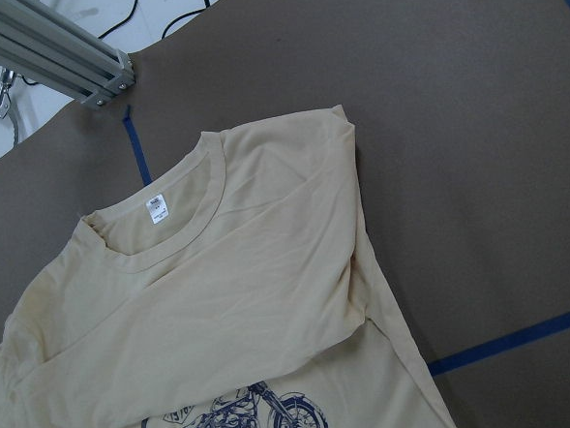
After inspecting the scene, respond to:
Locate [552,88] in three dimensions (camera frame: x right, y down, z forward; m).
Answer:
(0.199, -0.093, 0.334)

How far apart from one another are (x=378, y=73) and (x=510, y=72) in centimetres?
10.2

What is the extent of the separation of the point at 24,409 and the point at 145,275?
0.22m

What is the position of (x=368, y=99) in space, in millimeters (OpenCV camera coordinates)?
(72, -99, 387)

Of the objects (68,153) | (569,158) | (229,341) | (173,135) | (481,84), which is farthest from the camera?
(68,153)

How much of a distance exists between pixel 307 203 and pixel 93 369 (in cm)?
28.4

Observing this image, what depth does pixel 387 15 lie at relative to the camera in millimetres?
390

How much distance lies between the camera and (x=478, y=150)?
348 mm

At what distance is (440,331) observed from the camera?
1.117 feet

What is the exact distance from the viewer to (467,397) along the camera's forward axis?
32.8cm

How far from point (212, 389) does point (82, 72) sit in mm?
328

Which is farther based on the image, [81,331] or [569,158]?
[81,331]

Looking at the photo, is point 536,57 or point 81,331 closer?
point 536,57

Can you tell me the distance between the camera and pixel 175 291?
0.43 metres

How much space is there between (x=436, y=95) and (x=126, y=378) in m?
0.39

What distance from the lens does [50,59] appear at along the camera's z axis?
0.41m

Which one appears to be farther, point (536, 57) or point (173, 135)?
point (173, 135)

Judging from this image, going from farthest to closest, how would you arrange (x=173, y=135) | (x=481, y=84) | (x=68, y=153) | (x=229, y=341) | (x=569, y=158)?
(x=68, y=153) > (x=173, y=135) > (x=229, y=341) > (x=481, y=84) > (x=569, y=158)

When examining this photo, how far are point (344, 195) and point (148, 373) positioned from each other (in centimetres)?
25.4

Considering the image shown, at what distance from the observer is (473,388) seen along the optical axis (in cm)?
32.7

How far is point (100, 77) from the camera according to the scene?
45.7 centimetres

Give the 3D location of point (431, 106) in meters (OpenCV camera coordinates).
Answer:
(0.119, -0.088, 0.366)

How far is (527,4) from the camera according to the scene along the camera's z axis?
348mm
